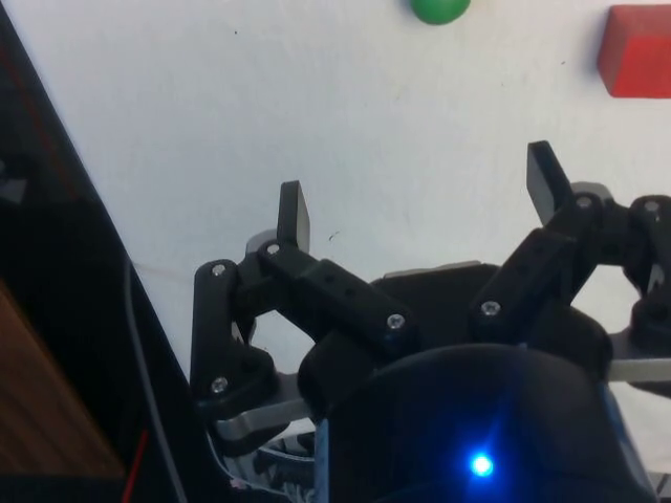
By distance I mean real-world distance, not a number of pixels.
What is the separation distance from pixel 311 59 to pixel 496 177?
0.645 ft

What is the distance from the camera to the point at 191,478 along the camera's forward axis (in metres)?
1.084

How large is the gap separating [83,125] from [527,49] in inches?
15.05

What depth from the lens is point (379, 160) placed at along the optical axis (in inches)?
22.64

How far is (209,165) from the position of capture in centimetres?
59.4

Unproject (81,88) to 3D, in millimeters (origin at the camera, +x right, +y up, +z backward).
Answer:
(-217, 148, -545)

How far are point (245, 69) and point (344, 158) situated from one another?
11.6cm

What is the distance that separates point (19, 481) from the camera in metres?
1.134

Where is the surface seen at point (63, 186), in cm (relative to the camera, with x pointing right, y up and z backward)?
(-73.1, 20.5, -171.3)

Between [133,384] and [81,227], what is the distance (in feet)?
2.431

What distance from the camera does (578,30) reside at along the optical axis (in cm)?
47.8

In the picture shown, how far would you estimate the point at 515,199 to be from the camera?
59.4cm

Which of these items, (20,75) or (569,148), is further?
(20,75)

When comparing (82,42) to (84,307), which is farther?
(84,307)

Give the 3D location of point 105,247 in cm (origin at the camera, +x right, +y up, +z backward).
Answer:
(-63.6, 4.1, -175.5)

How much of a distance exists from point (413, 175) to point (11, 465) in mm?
952

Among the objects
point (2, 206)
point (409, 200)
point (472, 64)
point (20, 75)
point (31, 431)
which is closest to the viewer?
point (472, 64)

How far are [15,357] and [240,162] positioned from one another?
52.6cm

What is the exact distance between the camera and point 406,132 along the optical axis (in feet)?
1.809

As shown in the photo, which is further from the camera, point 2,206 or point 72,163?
point 2,206

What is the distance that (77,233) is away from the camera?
5.800 ft

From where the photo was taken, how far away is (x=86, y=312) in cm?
163.1

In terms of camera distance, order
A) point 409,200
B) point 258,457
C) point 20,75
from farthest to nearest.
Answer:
point 20,75 > point 258,457 > point 409,200
